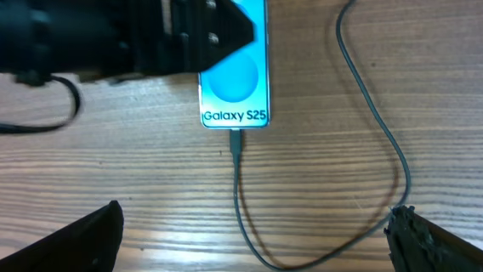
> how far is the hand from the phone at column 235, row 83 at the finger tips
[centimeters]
It measures 18.9 centimeters.
